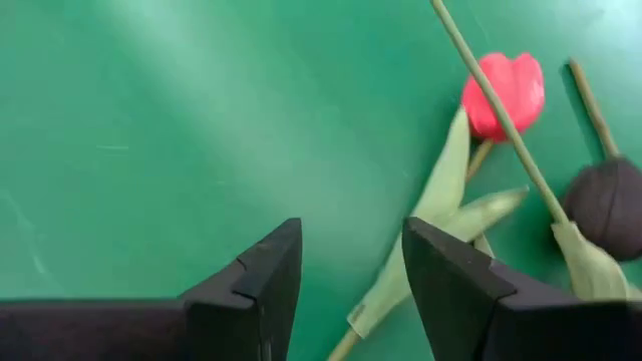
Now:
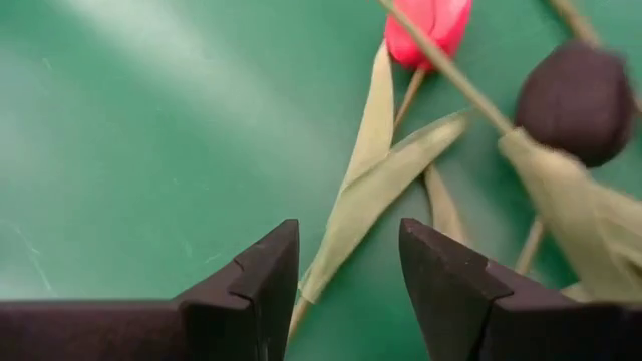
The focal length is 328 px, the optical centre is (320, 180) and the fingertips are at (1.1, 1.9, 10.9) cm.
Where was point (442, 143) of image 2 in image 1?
[499, 214]
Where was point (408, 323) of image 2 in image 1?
out of view
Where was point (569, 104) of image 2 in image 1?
[618, 212]
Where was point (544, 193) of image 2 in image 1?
[589, 284]
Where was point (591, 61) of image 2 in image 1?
[639, 181]
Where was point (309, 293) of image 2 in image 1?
[361, 329]
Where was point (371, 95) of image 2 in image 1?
[448, 151]
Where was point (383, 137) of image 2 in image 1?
[453, 195]
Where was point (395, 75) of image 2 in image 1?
[470, 139]
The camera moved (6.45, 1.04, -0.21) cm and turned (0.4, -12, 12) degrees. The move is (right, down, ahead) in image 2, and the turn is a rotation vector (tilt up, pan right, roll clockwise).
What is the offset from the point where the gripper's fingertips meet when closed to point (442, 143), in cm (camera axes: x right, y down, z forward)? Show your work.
Same point in image 1: (499, 214)
Lens distortion: small
Without the rotation = (499, 214) rotated by (-0.4, 12, -12) degrees = (605, 170)
Shift in x = 605 - 442 = 163 px
Pixels from centre = 605 - 320 = 285 px
Depth = (focal length * move right - pixels from centre * move ahead) / shift = (328 * 6.45 - 285 * (-0.21)) / 163 = (2115.6 - (-59.85)) / 163 = 2175.45 / 163 = 13.3 cm
Right of the camera = (x - centre x) * depth / focal length = (442 - 320) * 13.3 / 328 = 4.9 cm
Down from the camera = (y - centre y) * depth / focal length = (143 - 180) * 13.3 / 328 = -1.5 cm
From the fingertips = (right, down, depth) - fingertips = (4.9, -1.5, 13.3) - (1.1, 1.9, 10.9) = (3.8, -3.4, 2.4) cm
Would the fingertips close on that exact spot? no
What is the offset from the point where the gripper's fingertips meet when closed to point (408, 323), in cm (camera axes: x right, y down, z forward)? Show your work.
Same point in image 1: out of view, so can't triangulate
Depth by eye ~ 12.5 cm
Right of the camera = (x - centre x) * depth / focal length = (408 - 320) * 12.5 / 328 = 3.4 cm
Down from the camera = (y - centre y) * depth / focal length = (323 - 180) * 12.5 / 328 = 5.4 cm
From the fingertips = (right, down, depth) - fingertips = (3.4, 5.4, 12.5) - (1.1, 1.9, 10.9) = (2.3, 3.5, 1.6) cm
Would the fingertips close on that exact spot? no
